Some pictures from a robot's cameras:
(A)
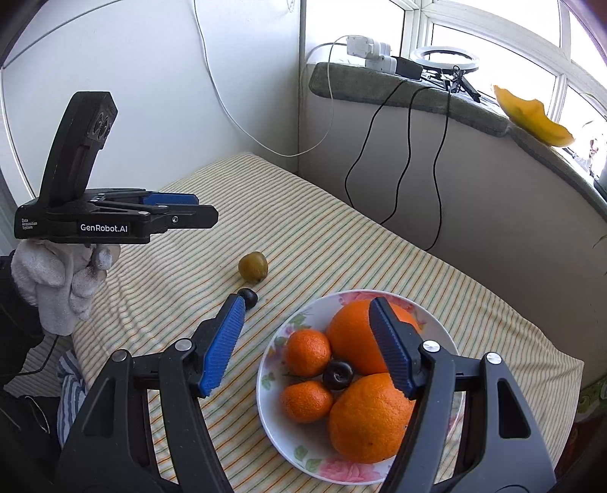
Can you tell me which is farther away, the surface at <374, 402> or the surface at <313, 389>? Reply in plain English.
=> I'd go with the surface at <313, 389>.
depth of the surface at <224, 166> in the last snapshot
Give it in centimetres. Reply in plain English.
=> It's roughly 43.6 cm from the lens.
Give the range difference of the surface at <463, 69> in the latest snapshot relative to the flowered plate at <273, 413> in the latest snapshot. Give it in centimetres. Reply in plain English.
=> Roughly 28.6 cm farther from the camera.
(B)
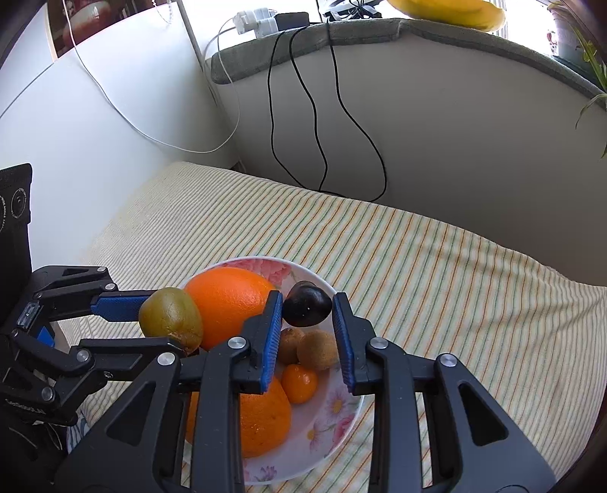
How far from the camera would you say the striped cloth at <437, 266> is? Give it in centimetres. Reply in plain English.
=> Its depth is about 18.2 cm.
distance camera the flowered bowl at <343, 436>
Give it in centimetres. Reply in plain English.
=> It's 9.4 cm away.
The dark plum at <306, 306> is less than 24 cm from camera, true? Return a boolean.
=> True
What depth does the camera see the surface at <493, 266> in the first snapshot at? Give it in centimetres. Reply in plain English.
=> It's about 35.7 cm away.
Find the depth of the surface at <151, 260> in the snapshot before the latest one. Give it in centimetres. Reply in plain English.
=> It's roughly 26.8 cm from the lens.
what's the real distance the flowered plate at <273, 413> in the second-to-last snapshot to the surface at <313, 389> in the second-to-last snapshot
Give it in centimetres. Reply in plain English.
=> Looks like 4.1 cm.
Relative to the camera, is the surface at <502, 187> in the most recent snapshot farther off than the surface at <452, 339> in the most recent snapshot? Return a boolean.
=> True
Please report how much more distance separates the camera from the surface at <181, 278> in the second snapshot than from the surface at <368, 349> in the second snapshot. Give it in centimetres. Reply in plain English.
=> About 16.5 cm.
